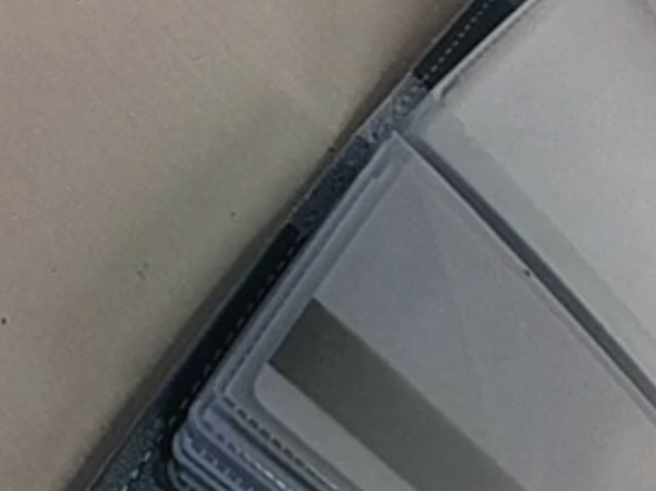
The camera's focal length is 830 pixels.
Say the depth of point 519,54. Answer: 150 mm
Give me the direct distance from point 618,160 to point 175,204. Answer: 89 mm
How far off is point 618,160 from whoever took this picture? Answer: 160 mm
